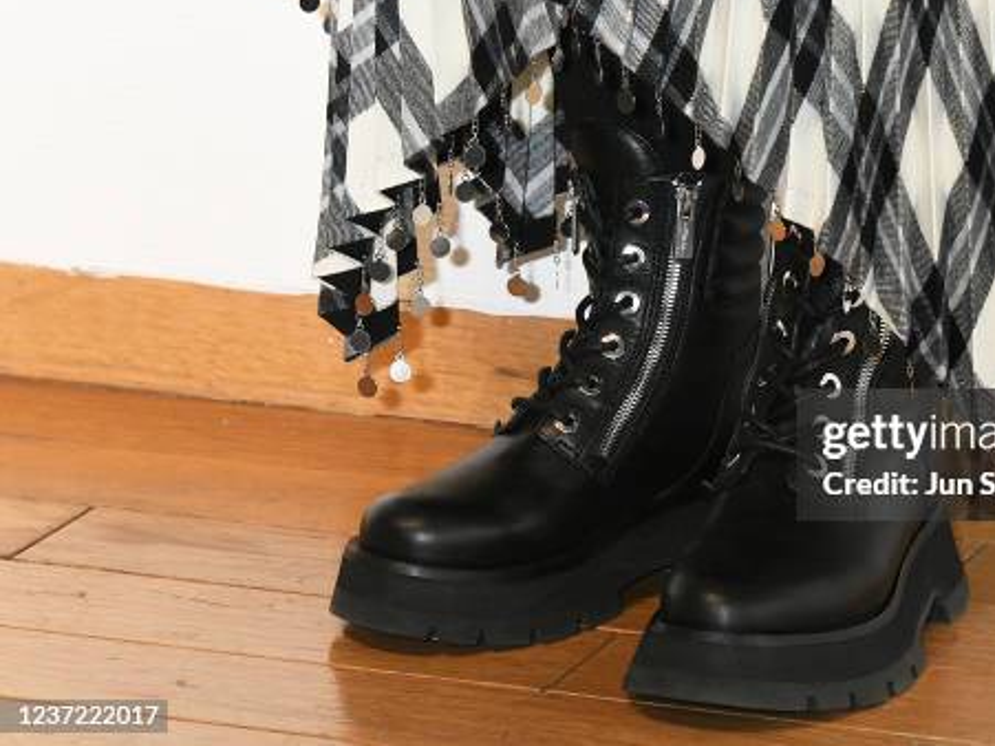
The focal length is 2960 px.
Q: The black leather boot at column 590, row 409: how wide?
A: About 0.09 metres across.
Q: the depth at the chunky lug sole at column 508, row 588?
A: Roughly 1.41 metres from the viewpoint.
Q: I want to know how far the black leather boot at column 590, row 409 is from the camera.
A: The depth is 1.44 metres.
